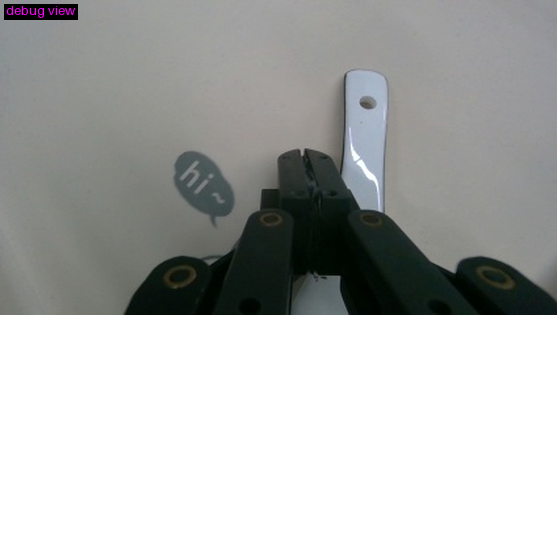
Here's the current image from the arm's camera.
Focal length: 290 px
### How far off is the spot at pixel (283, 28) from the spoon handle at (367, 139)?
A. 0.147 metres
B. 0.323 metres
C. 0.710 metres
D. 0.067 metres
D. 0.067 metres

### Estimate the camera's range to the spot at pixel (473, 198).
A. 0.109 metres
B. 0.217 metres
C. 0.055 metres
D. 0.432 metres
A. 0.109 metres

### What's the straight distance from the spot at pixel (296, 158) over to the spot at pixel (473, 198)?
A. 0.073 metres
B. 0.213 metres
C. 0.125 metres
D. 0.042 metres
A. 0.073 metres

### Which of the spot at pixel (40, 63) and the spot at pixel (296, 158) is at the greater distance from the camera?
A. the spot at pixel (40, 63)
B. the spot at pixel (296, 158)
A. the spot at pixel (40, 63)

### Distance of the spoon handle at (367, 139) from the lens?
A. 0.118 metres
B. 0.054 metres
A. 0.118 metres

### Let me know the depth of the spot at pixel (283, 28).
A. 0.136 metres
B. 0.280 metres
A. 0.136 metres

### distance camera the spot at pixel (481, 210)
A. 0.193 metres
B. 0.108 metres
B. 0.108 metres

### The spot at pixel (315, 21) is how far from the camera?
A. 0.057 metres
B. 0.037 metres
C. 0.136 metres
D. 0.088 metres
C. 0.136 metres

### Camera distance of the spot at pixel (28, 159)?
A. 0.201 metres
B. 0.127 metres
B. 0.127 metres

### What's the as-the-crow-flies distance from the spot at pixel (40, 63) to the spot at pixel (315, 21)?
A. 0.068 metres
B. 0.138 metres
B. 0.138 metres

